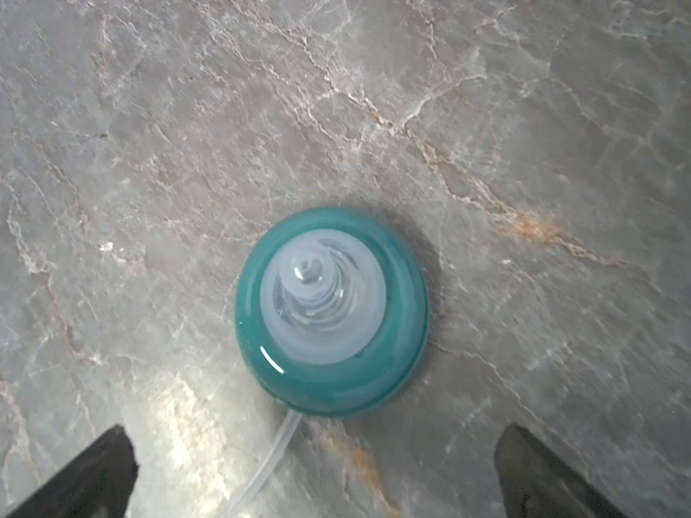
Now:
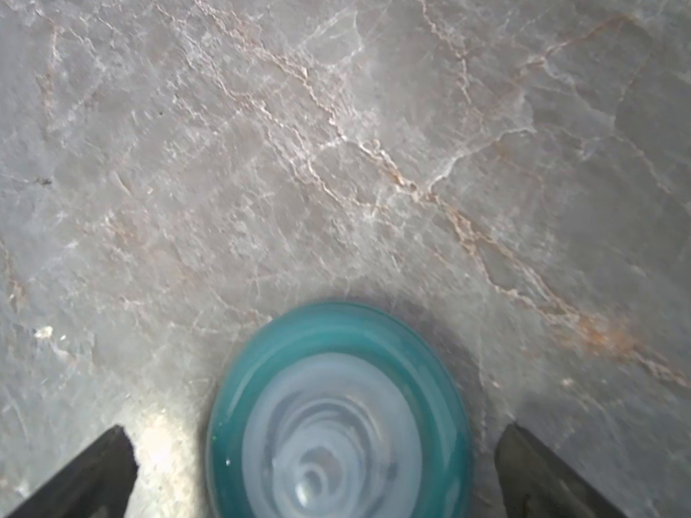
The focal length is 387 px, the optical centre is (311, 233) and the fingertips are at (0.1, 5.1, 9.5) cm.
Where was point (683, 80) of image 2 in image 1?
[605, 32]
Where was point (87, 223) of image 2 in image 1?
[136, 164]
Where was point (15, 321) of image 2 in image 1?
[84, 239]
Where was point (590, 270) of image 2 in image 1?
[526, 179]
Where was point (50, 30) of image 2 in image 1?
[100, 17]
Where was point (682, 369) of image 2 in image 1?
[593, 248]
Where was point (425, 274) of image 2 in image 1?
[399, 189]
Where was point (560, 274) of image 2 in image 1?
[503, 184]
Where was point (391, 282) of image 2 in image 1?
[372, 196]
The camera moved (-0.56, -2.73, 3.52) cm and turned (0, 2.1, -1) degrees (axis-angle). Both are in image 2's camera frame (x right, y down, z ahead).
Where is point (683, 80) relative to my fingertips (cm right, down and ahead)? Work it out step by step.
In image 1: (605, 32)
Lens distortion: small
With the camera's turn undone = (605, 32) rotated by (0, -2.1, 1) degrees = (587, 42)
Shift in x = 587 − 683 = -96 px
Pixels from centre = 587 − 311 = 276 px
Depth = (focal length × move right − pixels from centre × move ahead) / shift = (387 × (-0.56) − 276 × 3.52) / (-96) = (-216.72 − 971.52) / (-96) = -1188.24 / (-96) = 12.4 cm
Right of the camera ≈ 12.0 cm
Down from the camera ≈ -4.6 cm
From the fingertips = (right, down, depth) − fingertips = (12.0, -4.6, 12.4) − (0.1, 5.1, 9.5) = (11.9, -9.7, 2.9) cm
If I closed now, would that point be between the fingertips? no
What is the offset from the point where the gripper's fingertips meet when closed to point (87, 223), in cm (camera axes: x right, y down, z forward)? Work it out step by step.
In image 1: (136, 164)
Lens distortion: small, but non-square pixels can throw off triangulation
Estimated depth ≈ 13.9 cm
Right of the camera = (x − centre x) × depth / focal length = (87 − 311) × 13.9 / 387 = -8.0 cm
Down from the camera = (y − centre y) × depth / focal length = (223 − 233) × 13.9 / 387 = -0.4 cm
From the fingertips = (right, down, depth) − fingertips = (-8.0, -0.4, 13.9) − (0.1, 5.1, 9.5) = (-8.1, -5.5, 4.4) cm
If I closed now, would that point be between the fingertips? no
